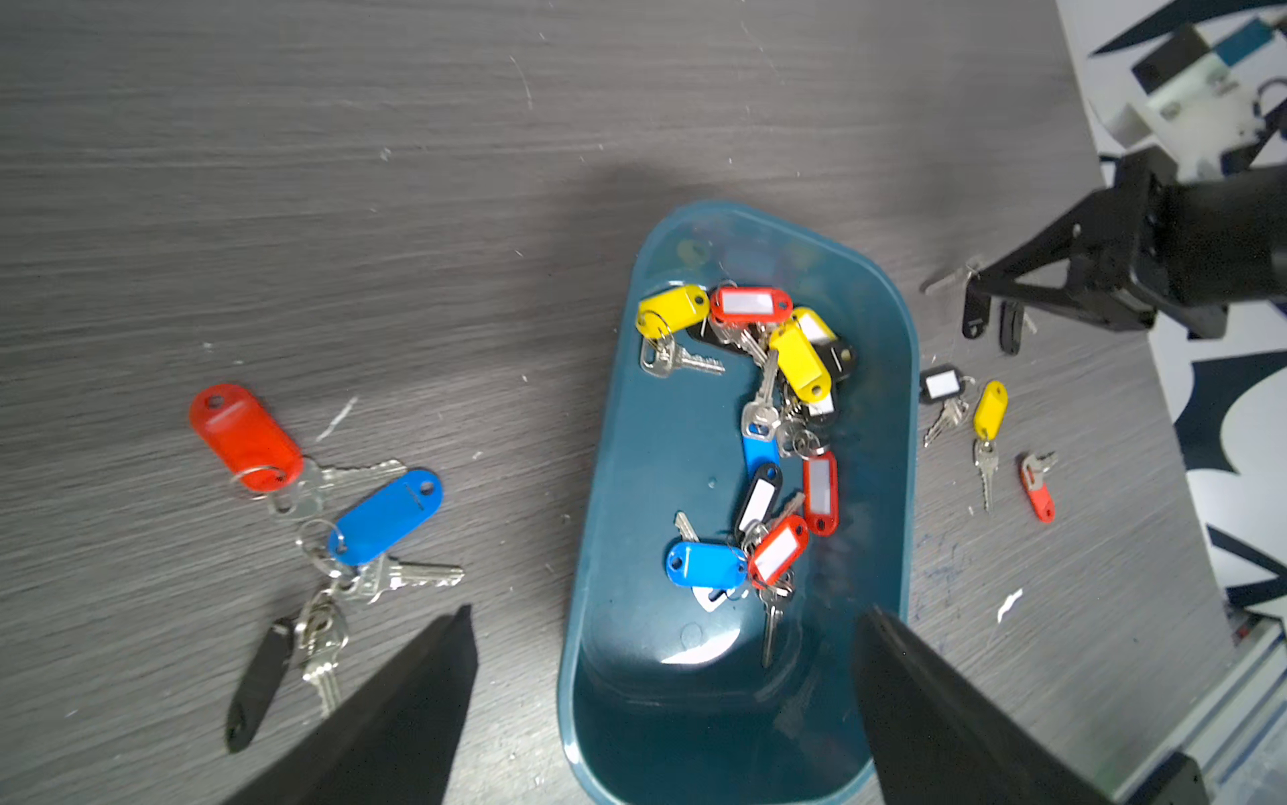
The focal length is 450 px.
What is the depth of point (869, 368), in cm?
26.1
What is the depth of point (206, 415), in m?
0.185
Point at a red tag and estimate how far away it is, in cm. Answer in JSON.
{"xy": [243, 434], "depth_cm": 18.6}
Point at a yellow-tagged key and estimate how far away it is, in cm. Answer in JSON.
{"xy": [802, 367], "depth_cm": 26.8}
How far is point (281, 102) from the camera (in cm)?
21.1
